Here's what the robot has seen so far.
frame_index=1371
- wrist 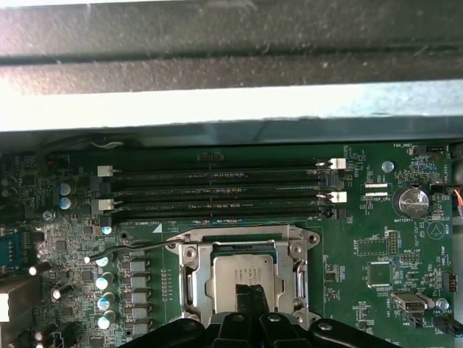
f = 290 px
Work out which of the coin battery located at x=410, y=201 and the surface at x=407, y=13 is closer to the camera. the surface at x=407, y=13
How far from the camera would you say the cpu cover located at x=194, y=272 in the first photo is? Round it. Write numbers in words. nineteen centimetres
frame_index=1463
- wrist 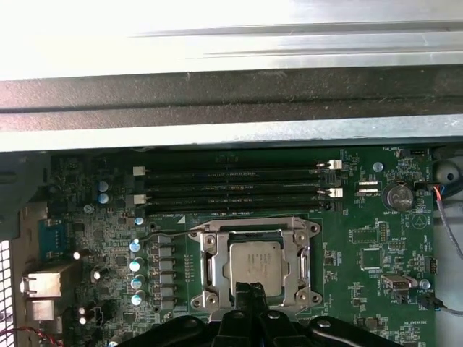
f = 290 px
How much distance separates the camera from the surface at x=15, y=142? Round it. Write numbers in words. seven centimetres
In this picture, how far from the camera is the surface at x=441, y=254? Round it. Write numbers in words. twenty-four centimetres
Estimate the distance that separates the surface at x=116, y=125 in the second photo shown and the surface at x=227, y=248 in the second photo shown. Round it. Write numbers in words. sixteen centimetres
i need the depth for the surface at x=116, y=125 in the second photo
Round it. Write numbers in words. seven centimetres
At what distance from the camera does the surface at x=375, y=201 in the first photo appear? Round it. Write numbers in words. nineteen centimetres
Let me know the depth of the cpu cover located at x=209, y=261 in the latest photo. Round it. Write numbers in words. twenty-two centimetres
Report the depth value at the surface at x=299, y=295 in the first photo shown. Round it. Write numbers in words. nineteen centimetres
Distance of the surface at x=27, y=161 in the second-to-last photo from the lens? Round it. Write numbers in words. nineteen centimetres
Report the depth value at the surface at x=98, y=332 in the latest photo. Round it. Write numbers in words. twenty-two centimetres
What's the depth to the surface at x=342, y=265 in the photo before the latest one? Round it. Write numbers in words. nineteen centimetres
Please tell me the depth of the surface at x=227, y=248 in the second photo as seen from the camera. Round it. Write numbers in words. twenty-two centimetres
